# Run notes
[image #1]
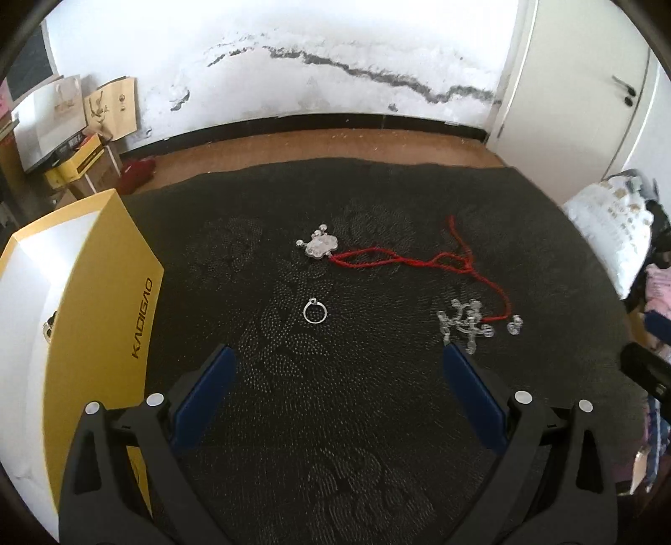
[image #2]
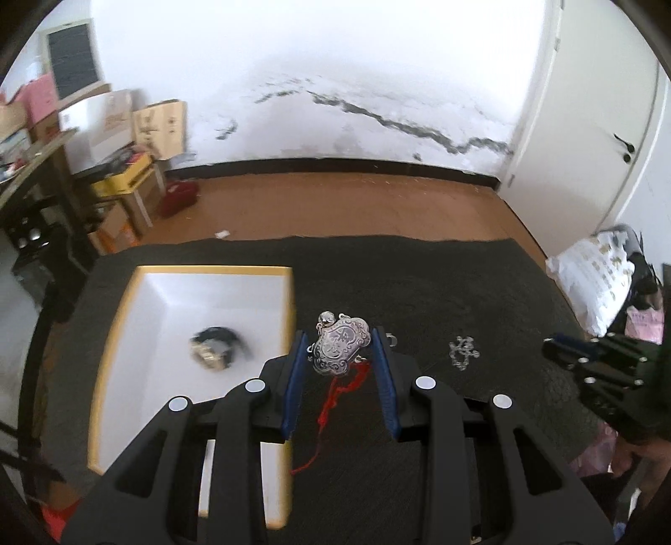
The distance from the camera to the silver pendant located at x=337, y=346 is 12 centimetres.
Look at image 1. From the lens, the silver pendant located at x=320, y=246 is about 25 centimetres away.
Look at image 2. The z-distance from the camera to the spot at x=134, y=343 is 28 centimetres.
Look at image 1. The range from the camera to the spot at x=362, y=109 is 128 centimetres.
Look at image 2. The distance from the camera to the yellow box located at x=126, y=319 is 27 centimetres.
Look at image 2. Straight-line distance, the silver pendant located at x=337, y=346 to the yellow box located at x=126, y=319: 33 centimetres.
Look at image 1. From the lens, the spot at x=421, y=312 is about 22 centimetres away.
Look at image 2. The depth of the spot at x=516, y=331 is 41 centimetres.
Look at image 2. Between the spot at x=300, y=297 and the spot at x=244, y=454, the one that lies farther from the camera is the spot at x=300, y=297.
